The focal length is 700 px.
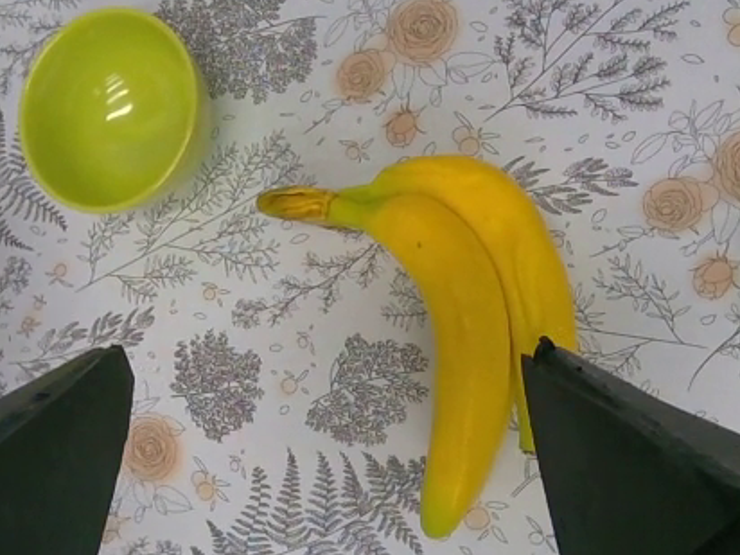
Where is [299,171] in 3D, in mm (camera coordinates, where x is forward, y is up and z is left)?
(396, 60, 41)

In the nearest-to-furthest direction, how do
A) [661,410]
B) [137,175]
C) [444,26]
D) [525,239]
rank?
[661,410]
[525,239]
[444,26]
[137,175]

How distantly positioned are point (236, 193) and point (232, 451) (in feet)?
0.488

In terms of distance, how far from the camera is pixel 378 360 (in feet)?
1.237

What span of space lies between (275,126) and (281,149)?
0.047 feet

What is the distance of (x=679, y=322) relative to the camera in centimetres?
34.1

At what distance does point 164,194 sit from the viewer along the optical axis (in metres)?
0.376

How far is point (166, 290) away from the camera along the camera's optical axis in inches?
16.24

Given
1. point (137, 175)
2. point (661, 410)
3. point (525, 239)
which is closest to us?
point (661, 410)

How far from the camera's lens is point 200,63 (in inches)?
16.40

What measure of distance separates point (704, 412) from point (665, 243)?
0.082 metres

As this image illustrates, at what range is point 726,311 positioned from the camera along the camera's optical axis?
0.336 m

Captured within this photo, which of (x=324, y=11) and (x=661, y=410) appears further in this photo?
(x=324, y=11)

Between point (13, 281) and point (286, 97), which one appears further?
point (13, 281)

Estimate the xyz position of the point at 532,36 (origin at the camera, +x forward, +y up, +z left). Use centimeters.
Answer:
(36.8, 12.5, -8.4)

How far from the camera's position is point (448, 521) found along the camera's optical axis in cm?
30.8

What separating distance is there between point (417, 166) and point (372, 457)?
6.14 inches

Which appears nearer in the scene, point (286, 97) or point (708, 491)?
point (708, 491)

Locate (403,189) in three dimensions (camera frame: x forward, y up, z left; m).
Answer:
(0.328, 0.041, -0.015)

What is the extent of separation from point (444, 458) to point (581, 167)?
0.529 feet

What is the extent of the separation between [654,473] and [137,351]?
0.371 m

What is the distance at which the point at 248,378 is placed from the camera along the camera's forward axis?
0.395 m

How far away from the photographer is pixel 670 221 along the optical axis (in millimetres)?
345
